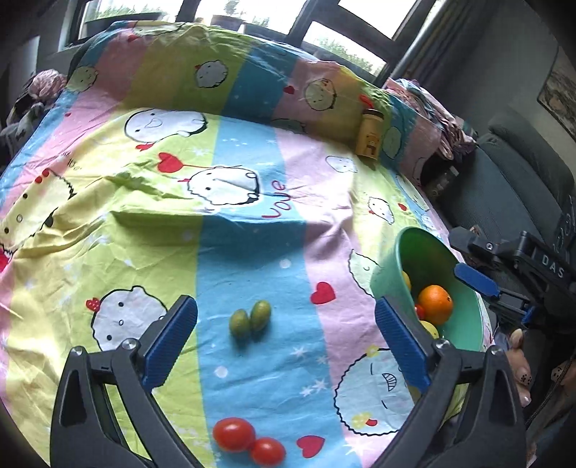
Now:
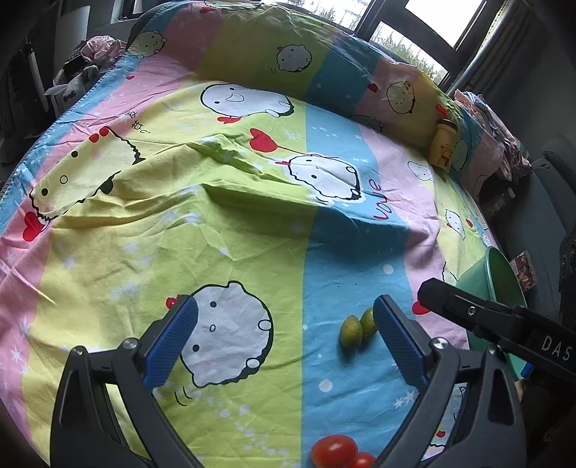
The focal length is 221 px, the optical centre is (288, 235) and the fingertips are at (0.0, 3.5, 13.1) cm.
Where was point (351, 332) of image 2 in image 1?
[235, 323]
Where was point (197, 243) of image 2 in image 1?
[107, 258]
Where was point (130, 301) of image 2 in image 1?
[68, 307]
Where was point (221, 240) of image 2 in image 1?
[125, 254]
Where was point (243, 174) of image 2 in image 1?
[148, 197]
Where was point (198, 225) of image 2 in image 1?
[107, 244]
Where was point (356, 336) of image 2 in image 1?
[241, 327]
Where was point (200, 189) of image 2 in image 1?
[109, 215]
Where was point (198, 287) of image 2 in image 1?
[108, 291]
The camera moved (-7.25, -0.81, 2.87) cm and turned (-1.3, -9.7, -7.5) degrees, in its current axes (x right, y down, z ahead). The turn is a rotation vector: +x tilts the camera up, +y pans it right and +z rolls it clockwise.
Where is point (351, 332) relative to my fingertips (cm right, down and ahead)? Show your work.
Same point in image 1: (235, 323)
Lens distortion: too large to triangulate
Estimated depth: about 15.5 cm
Right of the camera: about 4.8 cm
Down from the camera: about 7.5 cm
From the fingertips = (right, down, depth) - fingertips = (4.8, 7.5, 15.5) - (0.0, 3.5, 13.1) = (4.8, 4.0, 2.4) cm
Between the fingers? no
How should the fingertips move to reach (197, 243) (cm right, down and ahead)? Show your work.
Same point in image 1: (107, 258)
Lens distortion: too large to triangulate
Estimated depth: about 14.3 cm
Right of the camera: about -6.3 cm
Down from the camera: about 0.5 cm
From the fingertips = (right, down, depth) - fingertips = (-6.3, 0.5, 14.3) - (0.0, 3.5, 13.1) = (-6.3, -3.0, 1.2) cm
Between the fingers? no
